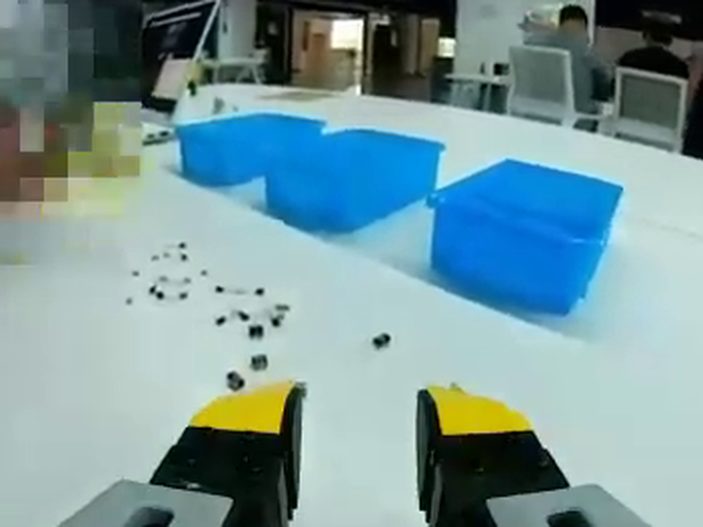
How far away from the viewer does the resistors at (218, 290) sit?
268 millimetres
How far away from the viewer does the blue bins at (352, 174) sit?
333 millimetres
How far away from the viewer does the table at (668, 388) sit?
177 millimetres
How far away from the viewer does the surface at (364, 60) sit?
4145 millimetres
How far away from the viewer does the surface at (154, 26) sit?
741 millimetres
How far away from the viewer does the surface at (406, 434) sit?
173 millimetres
